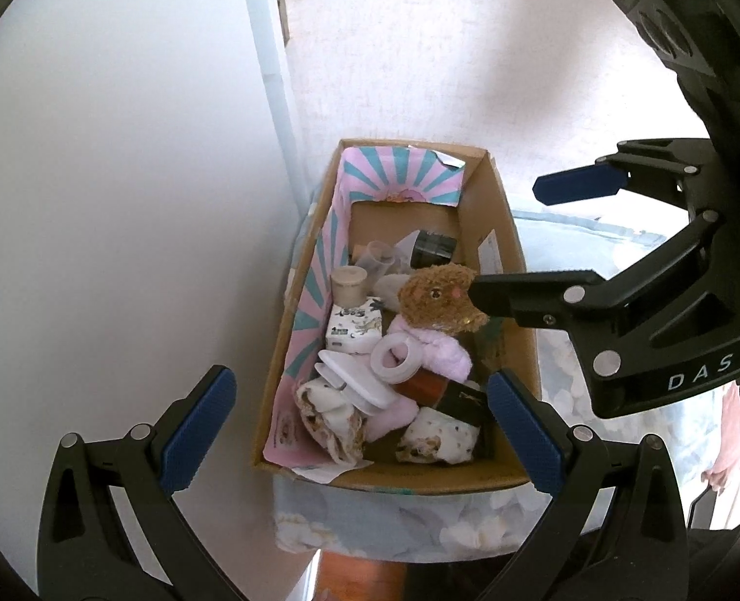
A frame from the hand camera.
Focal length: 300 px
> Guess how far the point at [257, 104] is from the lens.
205 millimeters.
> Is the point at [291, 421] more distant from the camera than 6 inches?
Yes.
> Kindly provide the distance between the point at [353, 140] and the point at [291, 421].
311 millimeters.
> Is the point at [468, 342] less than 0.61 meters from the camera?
Yes.
